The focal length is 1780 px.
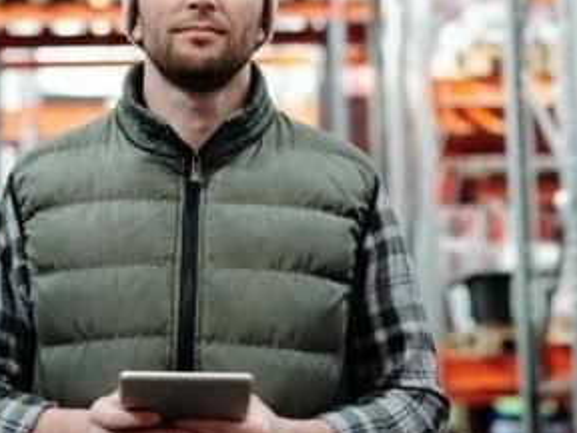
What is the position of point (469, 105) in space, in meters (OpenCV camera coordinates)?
(0.99, -0.61, 9.81)

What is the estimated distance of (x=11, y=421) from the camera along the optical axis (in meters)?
2.58

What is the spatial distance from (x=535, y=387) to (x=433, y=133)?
7.43ft

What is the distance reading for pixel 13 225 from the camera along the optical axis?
275 cm

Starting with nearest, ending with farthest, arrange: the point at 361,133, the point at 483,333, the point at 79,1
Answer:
the point at 483,333 < the point at 79,1 < the point at 361,133

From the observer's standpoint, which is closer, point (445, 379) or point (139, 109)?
point (139, 109)

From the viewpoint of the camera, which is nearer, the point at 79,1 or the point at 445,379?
the point at 445,379

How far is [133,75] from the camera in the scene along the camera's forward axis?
2779 millimetres

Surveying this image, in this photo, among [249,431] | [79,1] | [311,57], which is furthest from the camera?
[311,57]

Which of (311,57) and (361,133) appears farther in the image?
(361,133)

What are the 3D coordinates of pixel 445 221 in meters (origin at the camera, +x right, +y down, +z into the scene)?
(1.02, 0.03, 11.79)

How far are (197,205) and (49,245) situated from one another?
23 cm

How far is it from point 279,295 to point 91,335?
0.28 m

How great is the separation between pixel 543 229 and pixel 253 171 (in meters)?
11.8

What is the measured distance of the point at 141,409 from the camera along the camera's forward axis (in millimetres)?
2432

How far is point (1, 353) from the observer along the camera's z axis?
108 inches

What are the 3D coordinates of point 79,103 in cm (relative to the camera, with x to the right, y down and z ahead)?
(-250, -135, 2119)

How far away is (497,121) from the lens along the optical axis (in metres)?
10.2

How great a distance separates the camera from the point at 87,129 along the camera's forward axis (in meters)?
2.78

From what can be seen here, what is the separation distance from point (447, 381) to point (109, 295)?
6.30 meters

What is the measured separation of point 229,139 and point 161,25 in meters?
0.21

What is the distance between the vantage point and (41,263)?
8.76 feet

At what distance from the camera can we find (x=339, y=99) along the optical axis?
1194 cm
